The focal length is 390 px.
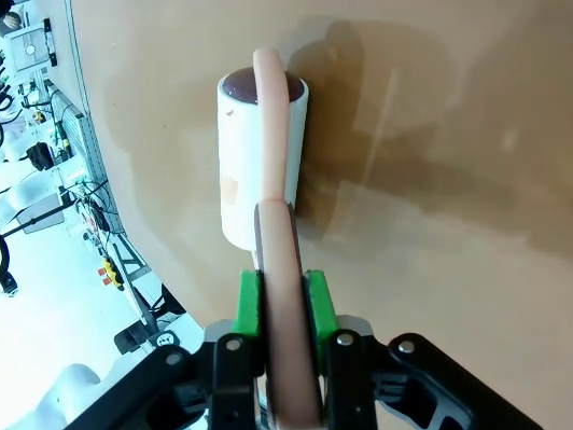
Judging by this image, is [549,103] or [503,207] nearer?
[549,103]

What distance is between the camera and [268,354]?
0.414 ft

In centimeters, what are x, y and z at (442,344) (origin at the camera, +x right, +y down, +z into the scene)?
(8.3, 6.9, 19.1)

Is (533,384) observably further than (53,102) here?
No

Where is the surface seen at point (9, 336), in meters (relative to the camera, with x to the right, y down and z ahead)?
(-2.346, 1.041, 2.606)

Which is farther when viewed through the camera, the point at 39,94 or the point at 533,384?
the point at 39,94

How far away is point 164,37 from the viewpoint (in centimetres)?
30.1

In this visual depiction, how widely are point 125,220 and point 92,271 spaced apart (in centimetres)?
276.7

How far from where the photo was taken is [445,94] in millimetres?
138

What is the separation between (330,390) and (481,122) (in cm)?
10.7

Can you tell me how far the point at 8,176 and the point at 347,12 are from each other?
9.620 feet

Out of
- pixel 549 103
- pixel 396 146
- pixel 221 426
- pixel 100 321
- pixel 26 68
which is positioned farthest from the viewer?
pixel 100 321

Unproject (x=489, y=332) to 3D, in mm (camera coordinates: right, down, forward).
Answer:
(96, 56, 163)

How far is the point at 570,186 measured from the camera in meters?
0.111

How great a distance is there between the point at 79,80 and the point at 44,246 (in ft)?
6.388

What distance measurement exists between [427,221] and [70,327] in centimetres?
357.9

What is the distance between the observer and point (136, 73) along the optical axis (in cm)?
38.4

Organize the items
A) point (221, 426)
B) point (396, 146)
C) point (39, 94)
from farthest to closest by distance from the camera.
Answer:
1. point (39, 94)
2. point (396, 146)
3. point (221, 426)

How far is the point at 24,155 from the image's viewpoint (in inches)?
83.37

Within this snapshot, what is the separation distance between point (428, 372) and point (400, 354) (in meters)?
0.011

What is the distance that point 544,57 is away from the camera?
0.101 meters

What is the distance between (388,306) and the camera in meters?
0.215

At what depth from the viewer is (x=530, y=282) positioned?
0.449 ft
